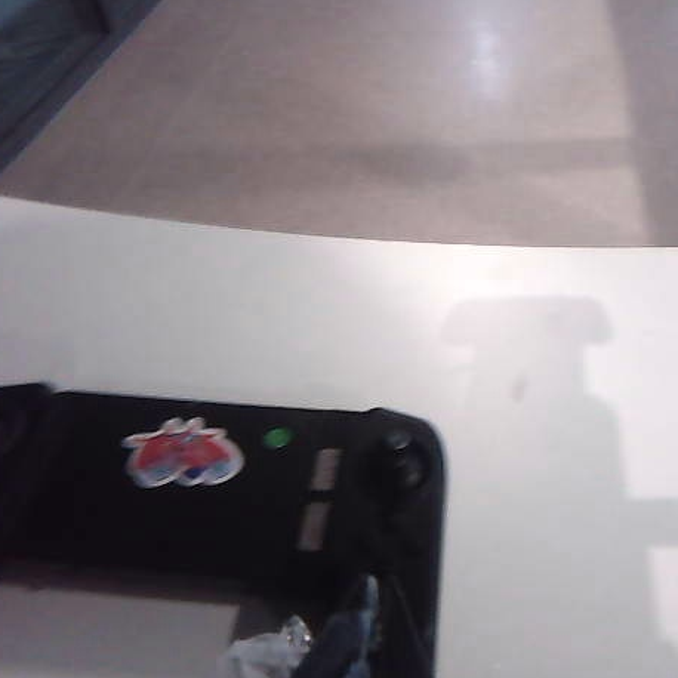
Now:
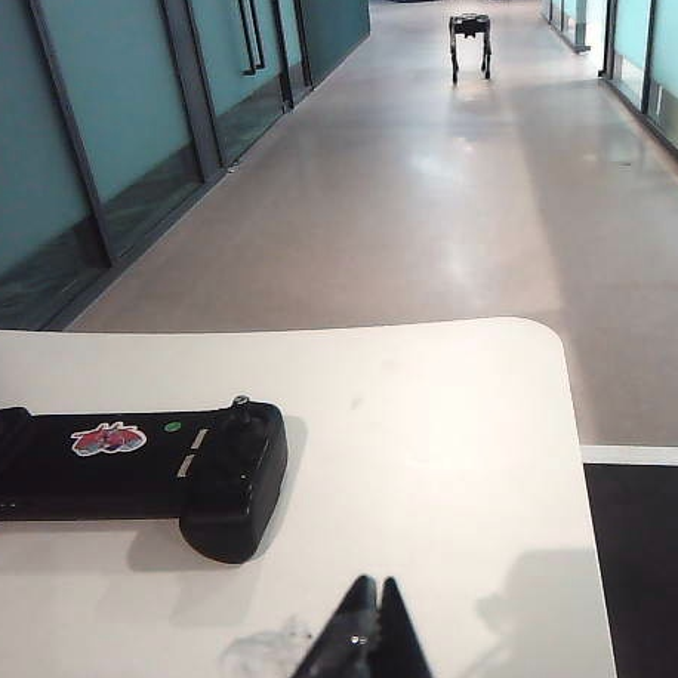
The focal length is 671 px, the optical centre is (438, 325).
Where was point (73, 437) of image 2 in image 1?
[126, 445]
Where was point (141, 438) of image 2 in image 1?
[234, 458]
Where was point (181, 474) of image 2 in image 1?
[308, 544]
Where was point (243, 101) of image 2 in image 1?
out of view
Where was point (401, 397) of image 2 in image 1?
[585, 385]
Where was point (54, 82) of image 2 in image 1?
out of view
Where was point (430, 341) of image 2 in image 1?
[607, 282]
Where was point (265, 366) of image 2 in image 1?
[379, 304]
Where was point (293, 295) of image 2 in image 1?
[321, 89]
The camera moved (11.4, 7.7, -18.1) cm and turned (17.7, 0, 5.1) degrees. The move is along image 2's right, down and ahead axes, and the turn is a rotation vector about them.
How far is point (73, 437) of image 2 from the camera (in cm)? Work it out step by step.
In image 1: (126, 445)
Lens distortion: small
Corrected for the turn = (126, 445) rotated by (-17.7, 0, -5.1) degrees = (112, 712)
Disparity in y = 712 − 437 = 275 px
Pixels from centre = 712 − 325 = 387 px
Depth = (focal length × move down − pixels from centre × move ahead) / disparity = (671 × 7.7 − 387 × (-18.1)) / 275 = (5166.7 − (-7004.7)) / 275 = 12171.4 / 275 = 44.3 cm
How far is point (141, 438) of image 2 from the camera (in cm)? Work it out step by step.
In image 1: (234, 458)
Lens distortion: small
Corrected for the turn = (234, 458) rotated by (-17.7, 0, -5.1) degrees = (233, 716)
Disparity in y = 716 − 438 = 278 px
Pixels from centre = 716 − 325 = 391 px
Depth = (focal length × move down − pixels from centre × move ahead) / disparity = (671 × 7.7 − 391 × (-18.1)) / 278 = (5166.7 − (-7077.1)) / 278 = 12243.8 / 278 = 44.0 cm
